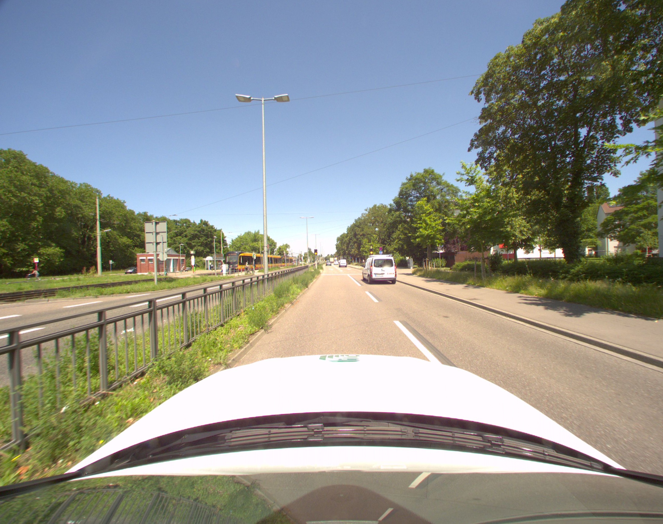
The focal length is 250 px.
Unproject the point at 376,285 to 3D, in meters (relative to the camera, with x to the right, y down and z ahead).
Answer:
(2.42, 1.49, 14.78)

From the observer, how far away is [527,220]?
21.5 m

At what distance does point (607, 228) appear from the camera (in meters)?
53.9

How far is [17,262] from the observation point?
42.2 m

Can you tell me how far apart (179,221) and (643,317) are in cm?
9200

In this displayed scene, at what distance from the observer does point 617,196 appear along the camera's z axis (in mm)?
5671

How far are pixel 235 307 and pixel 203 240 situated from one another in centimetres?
7968

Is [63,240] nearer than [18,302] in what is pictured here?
No

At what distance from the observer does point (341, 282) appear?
57.4ft

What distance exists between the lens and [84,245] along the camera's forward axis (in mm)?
65014

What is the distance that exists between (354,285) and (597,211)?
101 m

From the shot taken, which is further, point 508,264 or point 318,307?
point 508,264

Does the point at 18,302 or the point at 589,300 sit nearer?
the point at 589,300

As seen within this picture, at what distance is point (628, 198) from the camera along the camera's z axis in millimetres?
5575

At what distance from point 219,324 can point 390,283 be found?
496 inches

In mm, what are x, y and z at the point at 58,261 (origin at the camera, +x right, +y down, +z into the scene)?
(-49801, 149, 44447)

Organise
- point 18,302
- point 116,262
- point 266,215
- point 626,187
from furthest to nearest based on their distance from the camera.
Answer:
point 116,262
point 18,302
point 266,215
point 626,187

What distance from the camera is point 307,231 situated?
4089 centimetres

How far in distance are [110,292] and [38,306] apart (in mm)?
3115

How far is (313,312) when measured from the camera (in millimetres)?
7323

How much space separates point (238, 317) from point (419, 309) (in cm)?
510

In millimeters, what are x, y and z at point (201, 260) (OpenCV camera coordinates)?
(-34477, -101, 63434)

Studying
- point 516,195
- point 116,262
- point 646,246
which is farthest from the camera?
point 116,262
